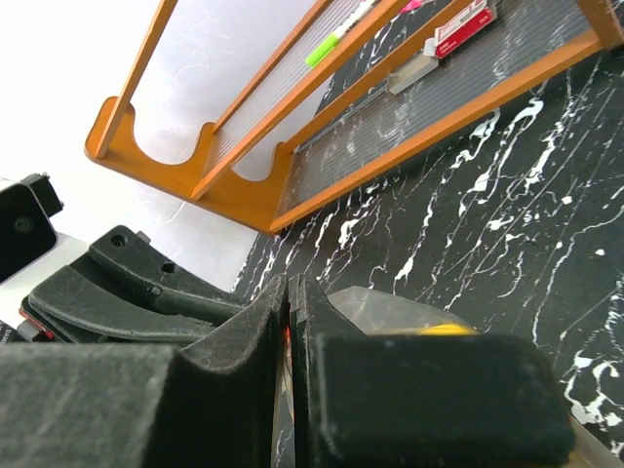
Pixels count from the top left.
Question: How far from the camera would you say point (x=421, y=221) is? Give it in centimeters. Roughly is fine.
Answer: The distance from the camera to point (x=421, y=221) comes out to 40 centimetres.

Question: Along the viewing direction, how far away is point (x=412, y=279)? Give it in centimeters. Roughly is fine.
Answer: Point (x=412, y=279) appears at a camera distance of 38 centimetres.

Question: Order point (x=279, y=197) and point (x=595, y=261) by distance to the camera: which is closest?
Answer: Of the two, point (x=279, y=197) and point (x=595, y=261), the one nearest the camera is point (x=595, y=261).

Question: What is the distance between the camera and point (x=178, y=319)? Give it in centimeters. Roughly is fine.
Answer: Point (x=178, y=319) has a depth from the camera of 17 centimetres.

Question: How much distance separates the camera from point (x=395, y=268)? Give it in centimeters. Roughly is fine.
Answer: Relative to the camera, point (x=395, y=268) sits at a depth of 40 centimetres.

